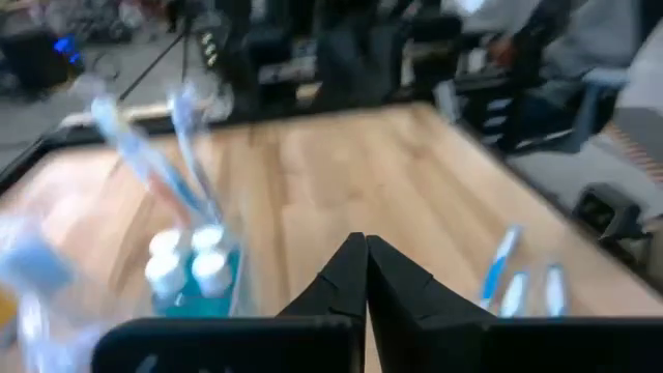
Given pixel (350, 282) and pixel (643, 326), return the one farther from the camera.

Farther: pixel (350, 282)

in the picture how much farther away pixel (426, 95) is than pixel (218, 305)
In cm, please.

That's about 45.3 cm.

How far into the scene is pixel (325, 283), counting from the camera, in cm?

Its depth is about 7.2 cm.

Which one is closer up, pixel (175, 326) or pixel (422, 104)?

pixel (175, 326)

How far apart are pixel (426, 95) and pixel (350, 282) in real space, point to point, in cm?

Somewhere around 68.6 cm.

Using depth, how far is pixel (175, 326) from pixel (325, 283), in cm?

4.0 cm

